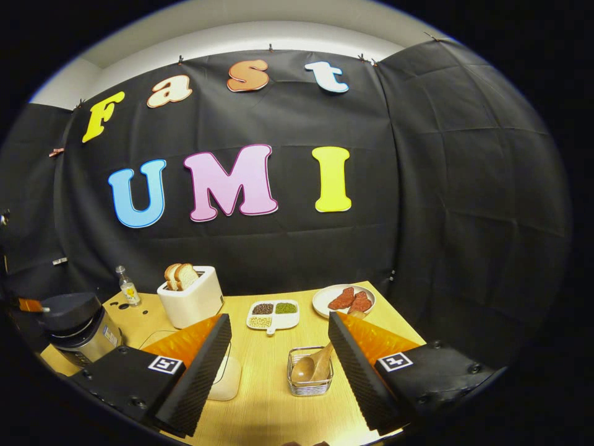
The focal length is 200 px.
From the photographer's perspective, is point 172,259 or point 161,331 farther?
point 172,259

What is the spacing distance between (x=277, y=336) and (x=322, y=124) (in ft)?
2.927

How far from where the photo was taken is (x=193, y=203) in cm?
69.6

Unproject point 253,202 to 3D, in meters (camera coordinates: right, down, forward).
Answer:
(-0.166, -0.091, 0.741)

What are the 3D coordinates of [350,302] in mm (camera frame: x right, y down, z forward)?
(169, 273, 547)

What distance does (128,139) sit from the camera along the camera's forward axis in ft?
1.858

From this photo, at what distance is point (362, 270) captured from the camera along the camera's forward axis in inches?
34.29

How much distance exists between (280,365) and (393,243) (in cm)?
79.3

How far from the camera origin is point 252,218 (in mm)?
749

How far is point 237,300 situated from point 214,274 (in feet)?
0.500

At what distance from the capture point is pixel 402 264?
2.877 ft

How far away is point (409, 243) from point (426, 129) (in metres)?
0.631

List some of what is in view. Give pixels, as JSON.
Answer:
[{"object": "wire chopstick holder", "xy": [309, 384]}]

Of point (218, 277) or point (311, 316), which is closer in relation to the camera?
point (311, 316)

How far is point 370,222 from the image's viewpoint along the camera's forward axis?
0.848 metres

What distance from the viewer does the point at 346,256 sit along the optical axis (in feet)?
2.768

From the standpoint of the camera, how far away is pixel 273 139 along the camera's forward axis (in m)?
0.728
